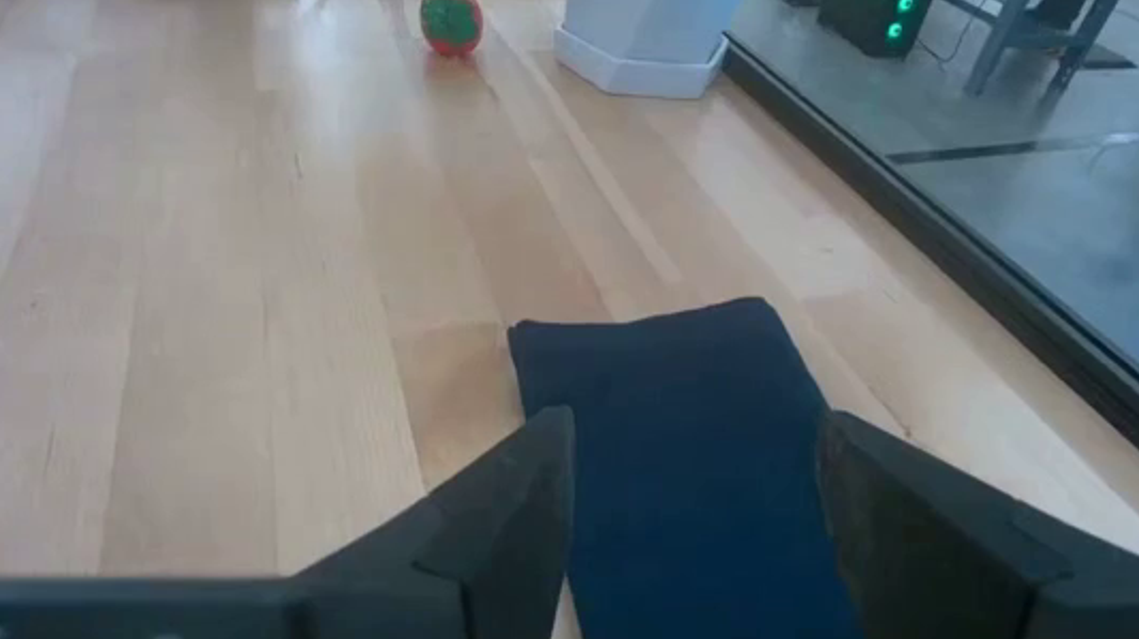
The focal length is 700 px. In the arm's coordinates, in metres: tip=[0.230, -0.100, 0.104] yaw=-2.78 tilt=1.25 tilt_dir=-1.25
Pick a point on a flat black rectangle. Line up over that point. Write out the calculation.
Flat black rectangle: pixel (672, 392)
Where the gripper would land: below the image
Error right in the image: about 0.019 m
Error up in the image: about 0.119 m
Image right, in the arm's axes = (cos(yaw), sin(yaw)) = (cos(-2.78), sin(-2.78)) = (-0.935, -0.354)
Image up, in the arm's axes = (-sin(yaw), cos(yaw)) = (0.354, -0.935)
Move = error right * image right + error up * image up = 0.019 * (-0.935, -0.354) + 0.119 * (0.354, -0.935) = (0.024, -0.118) m
Goal = tip + move = (0.230, -0.100) + (0.024, -0.118) = (0.254, -0.218) m
Distance to move = sqrt(0.024^2 + (-0.118)^2) = 0.120 m
Already lined up (within 0.02 m)? 0.120 >= 0.02, so no
